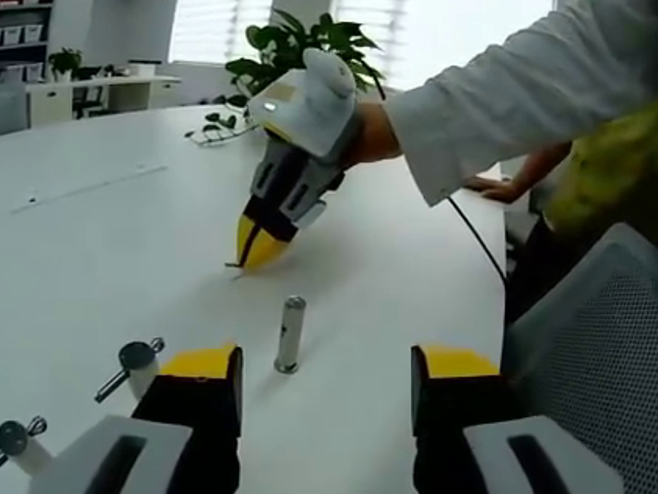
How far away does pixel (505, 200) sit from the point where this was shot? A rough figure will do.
Roughly 0.7 metres
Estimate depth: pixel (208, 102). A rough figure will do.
Roughly 3.1 metres
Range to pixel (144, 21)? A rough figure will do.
Roughly 3.3 metres
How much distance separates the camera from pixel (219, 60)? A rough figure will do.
Roughly 3.0 metres
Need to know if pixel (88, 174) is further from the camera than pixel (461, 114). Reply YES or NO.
YES
